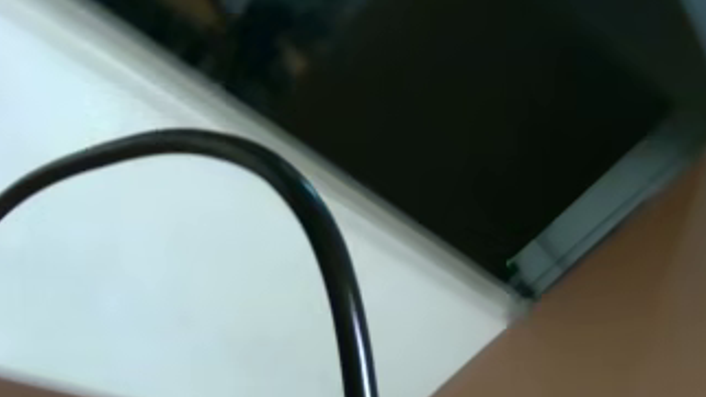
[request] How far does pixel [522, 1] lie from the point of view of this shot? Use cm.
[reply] I'd estimate 135 centimeters.
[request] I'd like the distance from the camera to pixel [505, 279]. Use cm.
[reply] It's roughly 114 centimeters from the lens.
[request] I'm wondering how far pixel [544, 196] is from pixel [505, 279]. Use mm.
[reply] About 147 millimeters, straight-line.
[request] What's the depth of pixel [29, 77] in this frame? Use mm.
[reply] Close to 582 millimeters.
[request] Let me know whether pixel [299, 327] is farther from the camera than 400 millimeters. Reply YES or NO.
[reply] YES
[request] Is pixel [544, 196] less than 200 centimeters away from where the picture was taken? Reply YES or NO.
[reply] YES
